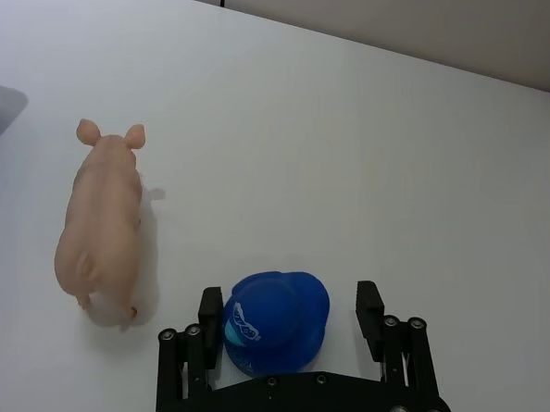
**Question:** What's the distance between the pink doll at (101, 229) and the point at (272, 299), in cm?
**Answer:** 7.1 centimeters

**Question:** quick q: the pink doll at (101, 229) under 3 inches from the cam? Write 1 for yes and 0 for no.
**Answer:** 0

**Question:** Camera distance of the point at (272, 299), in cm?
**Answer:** 14.3 centimeters

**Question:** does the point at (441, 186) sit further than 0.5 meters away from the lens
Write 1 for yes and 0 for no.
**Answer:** 0

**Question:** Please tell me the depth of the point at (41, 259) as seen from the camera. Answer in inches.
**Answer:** 6.9 inches

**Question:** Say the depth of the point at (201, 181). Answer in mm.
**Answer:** 231 millimeters

